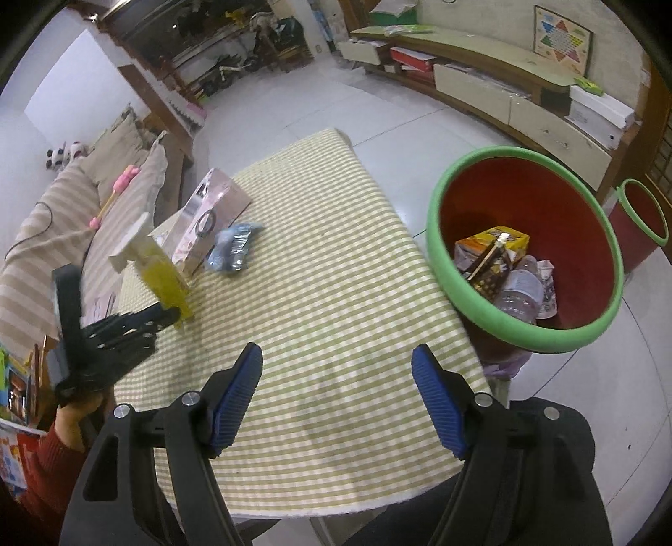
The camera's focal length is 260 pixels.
which one closer to camera, the point at column 269, row 408 or the point at column 208, row 146?
point at column 269, row 408
Where along the depth axis is the point at column 211, row 221, counting from the camera? In inches, please. Number only.
12.9
Give the depth of the point at column 381, row 132 relative to the camera. In inches, please. Number only.
43.3
The point at column 189, row 304 vs the point at column 538, row 140: is the first one nearer the camera?
Yes
What's the depth to the point at column 397, row 95? In inches, please. Number only.
49.1
